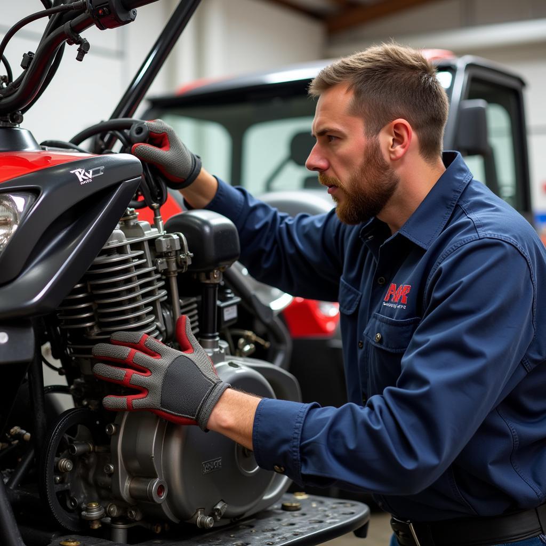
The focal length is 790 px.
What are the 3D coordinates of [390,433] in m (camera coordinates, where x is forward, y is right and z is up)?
(1.28, 0.19, -0.26)

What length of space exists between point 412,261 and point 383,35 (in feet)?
31.6

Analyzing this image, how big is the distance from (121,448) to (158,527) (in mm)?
189

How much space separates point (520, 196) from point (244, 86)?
1.41 metres

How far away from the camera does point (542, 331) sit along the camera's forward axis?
4.73ft

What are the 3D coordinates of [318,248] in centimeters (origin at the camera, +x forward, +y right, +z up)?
(195, 11, 6)

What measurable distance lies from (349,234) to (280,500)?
628mm

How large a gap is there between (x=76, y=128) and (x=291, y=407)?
4.98 m

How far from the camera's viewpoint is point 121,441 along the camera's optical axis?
4.68 ft

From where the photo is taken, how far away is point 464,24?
1015 cm

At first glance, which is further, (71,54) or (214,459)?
(71,54)

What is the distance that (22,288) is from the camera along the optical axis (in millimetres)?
1105

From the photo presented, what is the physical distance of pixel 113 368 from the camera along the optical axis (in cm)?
135

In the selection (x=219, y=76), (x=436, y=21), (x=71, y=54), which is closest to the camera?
(x=71, y=54)

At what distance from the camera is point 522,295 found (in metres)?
1.35

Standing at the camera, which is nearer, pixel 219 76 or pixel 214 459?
pixel 214 459

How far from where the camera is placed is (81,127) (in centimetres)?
595

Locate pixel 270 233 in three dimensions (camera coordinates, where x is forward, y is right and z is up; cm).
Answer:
(200, -1, 10)

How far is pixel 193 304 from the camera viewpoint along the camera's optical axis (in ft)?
5.42

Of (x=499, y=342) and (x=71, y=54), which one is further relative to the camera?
(x=71, y=54)

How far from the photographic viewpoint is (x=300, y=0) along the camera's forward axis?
9.36m

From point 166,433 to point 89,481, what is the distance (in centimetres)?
18

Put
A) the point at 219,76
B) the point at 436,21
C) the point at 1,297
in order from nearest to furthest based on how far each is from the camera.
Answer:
the point at 1,297 < the point at 219,76 < the point at 436,21
